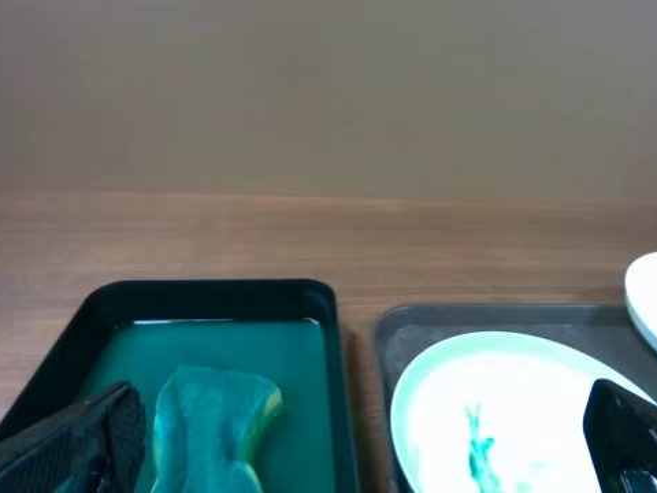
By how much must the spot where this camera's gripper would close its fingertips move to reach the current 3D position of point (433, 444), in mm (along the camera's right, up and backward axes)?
(60, -92, -182)

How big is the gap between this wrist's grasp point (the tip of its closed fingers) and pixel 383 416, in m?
0.210

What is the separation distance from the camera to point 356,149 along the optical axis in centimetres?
58.9

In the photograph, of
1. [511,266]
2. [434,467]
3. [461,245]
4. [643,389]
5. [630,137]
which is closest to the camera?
[434,467]

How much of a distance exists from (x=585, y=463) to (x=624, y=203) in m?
0.513

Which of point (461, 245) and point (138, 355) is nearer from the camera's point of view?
point (138, 355)

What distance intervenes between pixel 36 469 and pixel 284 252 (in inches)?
16.52

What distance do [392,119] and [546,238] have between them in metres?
0.248

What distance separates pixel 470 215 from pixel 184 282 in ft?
1.260

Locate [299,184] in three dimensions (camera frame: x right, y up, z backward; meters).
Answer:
(-0.039, 0.085, -0.614)

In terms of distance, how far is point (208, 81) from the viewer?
0.544 metres

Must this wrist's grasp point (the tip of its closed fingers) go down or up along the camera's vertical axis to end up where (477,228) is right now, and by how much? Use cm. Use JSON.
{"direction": "up", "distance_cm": 5.8}

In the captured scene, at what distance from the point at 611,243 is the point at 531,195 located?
133 mm

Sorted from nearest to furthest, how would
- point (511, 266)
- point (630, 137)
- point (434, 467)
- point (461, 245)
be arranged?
point (434, 467) < point (511, 266) < point (461, 245) < point (630, 137)

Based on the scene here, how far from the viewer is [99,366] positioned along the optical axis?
0.334 metres

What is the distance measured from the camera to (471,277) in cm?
45.8

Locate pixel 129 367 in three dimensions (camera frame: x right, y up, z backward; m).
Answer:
(-0.143, -0.088, -0.333)

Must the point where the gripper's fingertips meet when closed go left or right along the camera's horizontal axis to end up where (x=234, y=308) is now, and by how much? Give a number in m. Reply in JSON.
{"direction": "left", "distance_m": 0.083}

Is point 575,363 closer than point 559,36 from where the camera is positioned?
Yes

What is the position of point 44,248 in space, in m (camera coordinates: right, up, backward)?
(-0.294, -0.002, -0.485)

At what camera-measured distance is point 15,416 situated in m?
0.254

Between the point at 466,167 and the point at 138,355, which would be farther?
the point at 466,167

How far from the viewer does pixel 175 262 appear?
46.7cm

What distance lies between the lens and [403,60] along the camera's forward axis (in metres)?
0.532

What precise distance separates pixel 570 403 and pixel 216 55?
506 mm

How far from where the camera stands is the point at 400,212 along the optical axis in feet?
1.920

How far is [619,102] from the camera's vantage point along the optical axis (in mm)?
558
